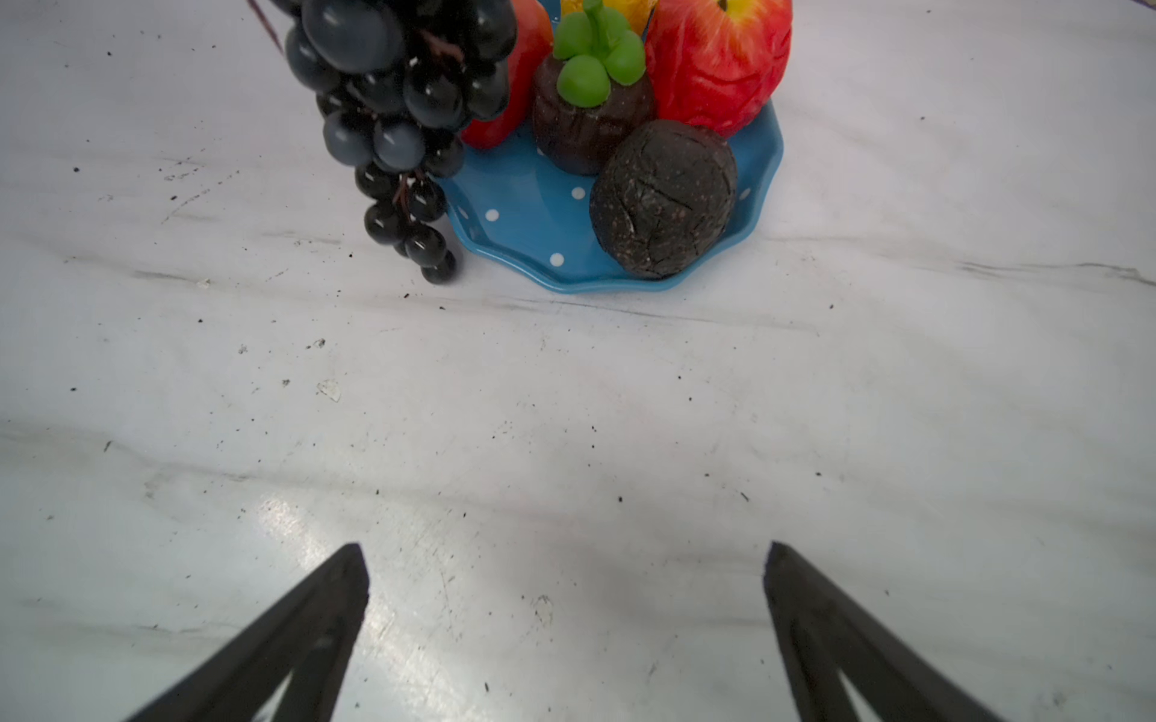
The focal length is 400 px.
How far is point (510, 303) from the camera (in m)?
0.212
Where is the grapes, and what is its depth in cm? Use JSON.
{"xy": [400, 94], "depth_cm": 13.2}
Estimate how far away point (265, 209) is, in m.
0.229
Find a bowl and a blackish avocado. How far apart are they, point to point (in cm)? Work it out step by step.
Bowl: at (530, 213), depth ≈ 21.8 cm
Blackish avocado: at (661, 199), depth ≈ 15.7 cm
Gap in the image plane ≈ 5.8 cm
Depth gap = 21.8 - 15.7 = 6.1 cm
Distance = √(gap in the image plane² + depth gap²) = √(5.8² + 6.1²) = 8.4 cm
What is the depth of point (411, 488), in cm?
18.4
